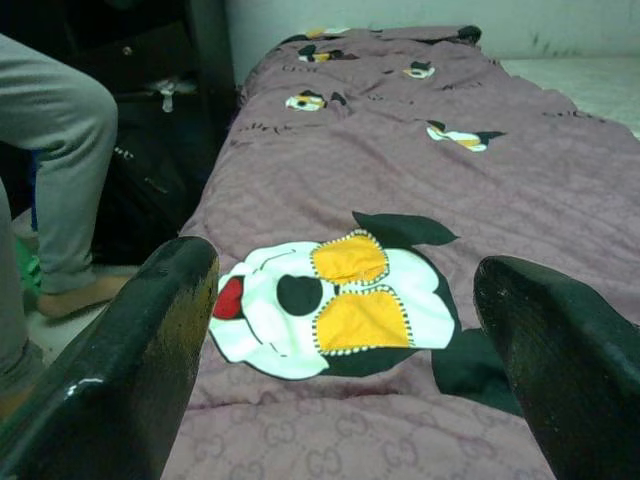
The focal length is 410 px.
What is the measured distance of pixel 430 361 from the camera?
23.6 cm

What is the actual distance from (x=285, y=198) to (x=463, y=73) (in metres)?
0.723

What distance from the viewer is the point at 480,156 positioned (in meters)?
0.559

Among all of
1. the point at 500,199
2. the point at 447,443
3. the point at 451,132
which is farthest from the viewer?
the point at 451,132

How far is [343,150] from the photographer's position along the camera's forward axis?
59.3 centimetres

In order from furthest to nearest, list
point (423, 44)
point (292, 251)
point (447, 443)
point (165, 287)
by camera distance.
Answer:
point (423, 44)
point (292, 251)
point (447, 443)
point (165, 287)

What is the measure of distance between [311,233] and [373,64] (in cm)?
83.5

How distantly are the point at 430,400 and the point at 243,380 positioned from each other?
0.111 meters

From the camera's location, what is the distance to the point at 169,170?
3.529 feet

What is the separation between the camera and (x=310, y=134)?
653 mm

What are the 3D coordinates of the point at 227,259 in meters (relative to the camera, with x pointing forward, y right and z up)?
(0.375, -0.086, -0.020)

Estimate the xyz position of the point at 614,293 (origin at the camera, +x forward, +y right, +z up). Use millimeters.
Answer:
(294, 212, -40)

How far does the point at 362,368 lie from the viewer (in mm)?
242

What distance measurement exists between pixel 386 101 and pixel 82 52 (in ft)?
2.442

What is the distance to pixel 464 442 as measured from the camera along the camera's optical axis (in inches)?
7.58

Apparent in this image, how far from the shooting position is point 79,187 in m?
0.818

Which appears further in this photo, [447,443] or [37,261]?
[37,261]

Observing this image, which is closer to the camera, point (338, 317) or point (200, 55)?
point (338, 317)

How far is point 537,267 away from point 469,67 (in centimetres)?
107.9

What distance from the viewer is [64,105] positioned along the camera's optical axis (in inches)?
29.96

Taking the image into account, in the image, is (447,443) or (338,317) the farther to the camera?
(338,317)

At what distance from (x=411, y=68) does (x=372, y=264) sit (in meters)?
0.843

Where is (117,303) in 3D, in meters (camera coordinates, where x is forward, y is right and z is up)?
(0.068, -0.034, -0.011)
